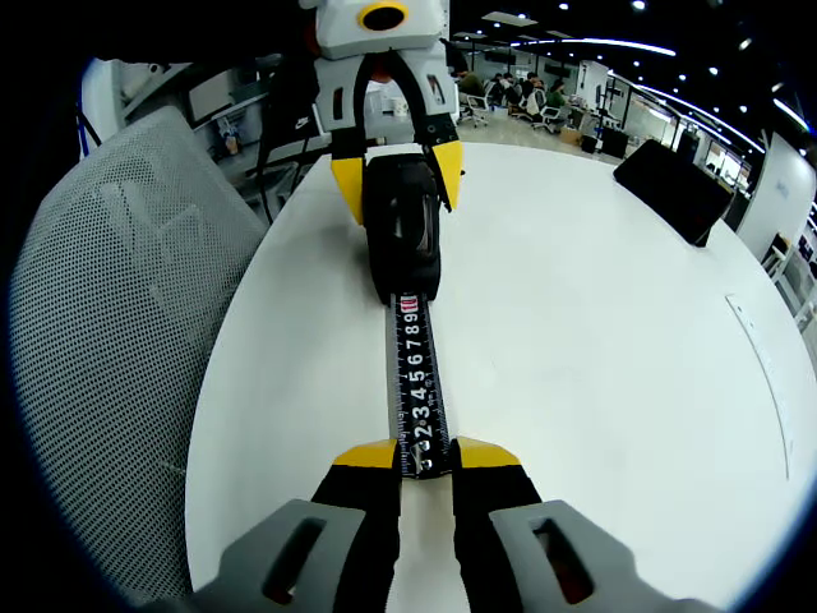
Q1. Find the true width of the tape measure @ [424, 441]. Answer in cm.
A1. 2.1 cm.

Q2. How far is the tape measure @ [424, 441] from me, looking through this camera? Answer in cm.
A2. 11.1 cm.

